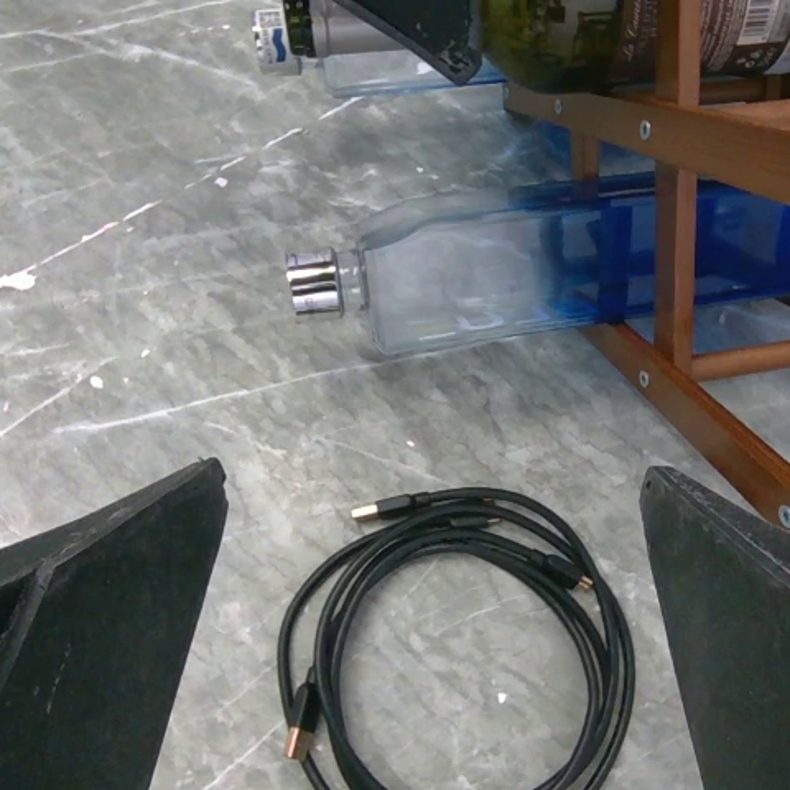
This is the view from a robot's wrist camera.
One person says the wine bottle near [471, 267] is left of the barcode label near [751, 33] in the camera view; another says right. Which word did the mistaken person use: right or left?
right
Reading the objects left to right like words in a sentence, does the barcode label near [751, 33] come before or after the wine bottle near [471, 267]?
after
